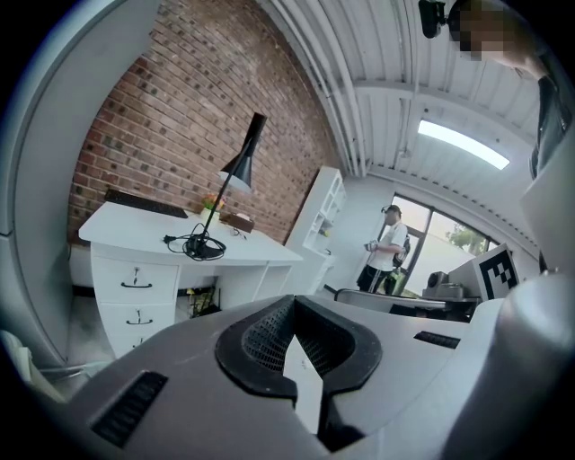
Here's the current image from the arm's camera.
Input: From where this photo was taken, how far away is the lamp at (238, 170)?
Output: The lamp at (238, 170) sits about 0.42 metres away.
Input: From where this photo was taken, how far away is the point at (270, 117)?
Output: The point at (270, 117) sits about 0.98 metres away.
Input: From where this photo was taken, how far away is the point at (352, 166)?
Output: The point at (352, 166) sits about 2.41 metres away.
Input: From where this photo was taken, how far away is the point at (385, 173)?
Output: The point at (385, 173) sits about 2.31 metres away.
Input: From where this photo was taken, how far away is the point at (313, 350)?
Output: The point at (313, 350) sits about 0.08 metres away.
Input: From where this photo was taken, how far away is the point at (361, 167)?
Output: The point at (361, 167) sits about 2.22 metres away.
